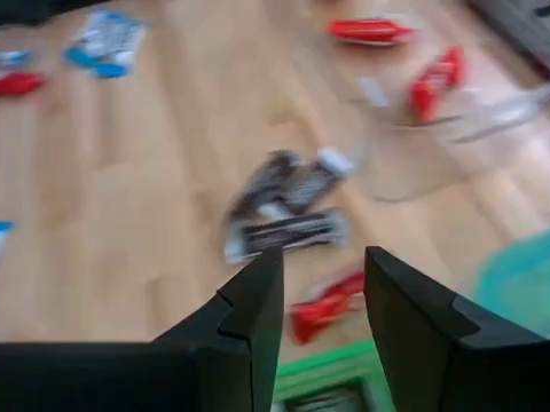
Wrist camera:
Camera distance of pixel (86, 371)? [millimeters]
I'd say 36 mm.

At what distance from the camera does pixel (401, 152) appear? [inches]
Estimated at 12.8 in.

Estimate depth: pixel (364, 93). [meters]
It's 0.366 m away.

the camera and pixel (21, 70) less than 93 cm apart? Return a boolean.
true

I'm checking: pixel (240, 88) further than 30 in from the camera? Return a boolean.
false

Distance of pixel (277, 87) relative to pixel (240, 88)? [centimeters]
Around 4.0 cm, point to point.

